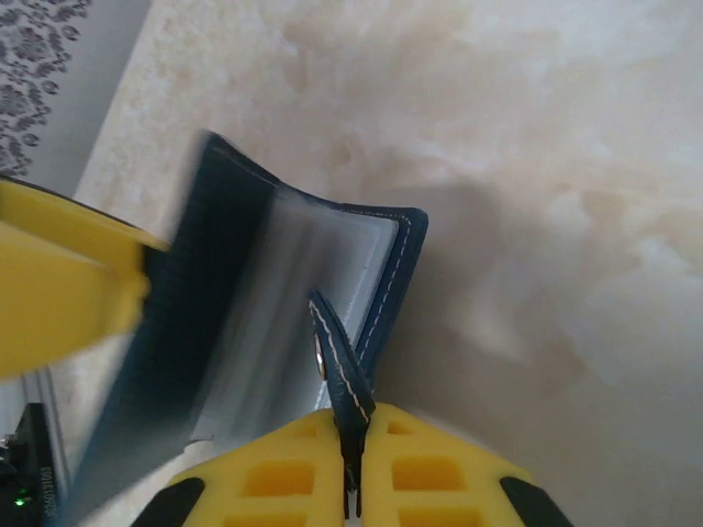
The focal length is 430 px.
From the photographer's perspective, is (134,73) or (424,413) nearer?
(424,413)

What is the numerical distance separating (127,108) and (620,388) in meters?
0.426

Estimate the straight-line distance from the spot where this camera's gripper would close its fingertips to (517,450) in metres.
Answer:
0.040

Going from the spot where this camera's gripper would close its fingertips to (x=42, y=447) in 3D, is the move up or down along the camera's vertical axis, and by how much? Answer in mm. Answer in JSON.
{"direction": "down", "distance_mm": 97}

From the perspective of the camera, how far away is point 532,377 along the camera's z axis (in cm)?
10.2

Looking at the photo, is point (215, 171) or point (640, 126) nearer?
point (640, 126)

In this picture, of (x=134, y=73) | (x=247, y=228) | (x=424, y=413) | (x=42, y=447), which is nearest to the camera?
(x=424, y=413)

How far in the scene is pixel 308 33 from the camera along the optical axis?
206mm

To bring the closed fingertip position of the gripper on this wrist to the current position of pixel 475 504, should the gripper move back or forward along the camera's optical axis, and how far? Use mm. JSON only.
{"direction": "back", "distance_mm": 36}

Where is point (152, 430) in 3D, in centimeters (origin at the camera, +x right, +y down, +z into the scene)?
(-6.4, 5.2, 13.8)

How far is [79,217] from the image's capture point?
4.90 inches

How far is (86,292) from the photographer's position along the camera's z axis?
7.7 cm

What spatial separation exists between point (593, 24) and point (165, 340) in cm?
14.8

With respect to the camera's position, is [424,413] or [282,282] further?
[282,282]

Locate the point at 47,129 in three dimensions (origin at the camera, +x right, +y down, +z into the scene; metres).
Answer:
(-0.330, -0.151, 0.464)

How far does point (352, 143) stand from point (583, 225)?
0.092 metres

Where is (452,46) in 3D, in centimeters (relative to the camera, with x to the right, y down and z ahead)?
(3.3, -7.4, 14.3)

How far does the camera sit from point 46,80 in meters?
0.448

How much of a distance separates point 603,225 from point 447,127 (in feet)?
0.190

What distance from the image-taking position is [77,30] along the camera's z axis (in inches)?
17.55

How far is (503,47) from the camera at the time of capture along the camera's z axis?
12.9 cm

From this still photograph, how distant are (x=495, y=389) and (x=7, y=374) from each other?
0.329ft

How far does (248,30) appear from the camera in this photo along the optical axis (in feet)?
0.823

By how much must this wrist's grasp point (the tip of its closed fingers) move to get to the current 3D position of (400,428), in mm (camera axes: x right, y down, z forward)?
(8, -5, -13)

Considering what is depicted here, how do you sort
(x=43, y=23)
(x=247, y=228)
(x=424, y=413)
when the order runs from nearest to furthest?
(x=424, y=413) < (x=247, y=228) < (x=43, y=23)

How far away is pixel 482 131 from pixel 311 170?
7.6 centimetres

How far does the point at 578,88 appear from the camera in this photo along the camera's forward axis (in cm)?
11.1
